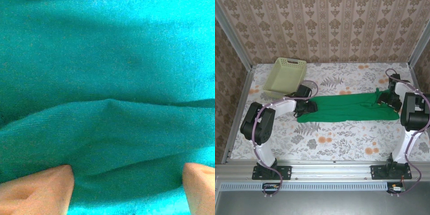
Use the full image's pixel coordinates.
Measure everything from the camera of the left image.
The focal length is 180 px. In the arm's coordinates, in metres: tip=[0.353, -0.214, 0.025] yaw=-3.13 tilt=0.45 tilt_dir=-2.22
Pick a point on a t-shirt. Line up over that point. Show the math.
T-shirt: at (122, 134)
Going straight down, the gripper lands at: (127, 171)
Gap right in the image ≈ -0.004 m
Gap up in the image ≈ 0.022 m
Image right, in the arm's axes = (cos(yaw), sin(yaw)) = (cos(-3.13), sin(-3.13)) = (-1.000, -0.012)
Image up, in the arm's axes = (-sin(yaw), cos(yaw)) = (0.012, -1.000)
Move = gap right * image right + gap up * image up = -0.004 * (-1.000, -0.012) + 0.022 * (0.012, -1.000) = (0.004, -0.022) m
Goal = tip + move = (0.353, -0.214) + (0.004, -0.022) = (0.357, -0.236) m
Distance to move = sqrt(0.004^2 + (-0.022)^2) = 0.022 m
Lined up before moving (within 0.02 m)? 0.022 >= 0.02, so no
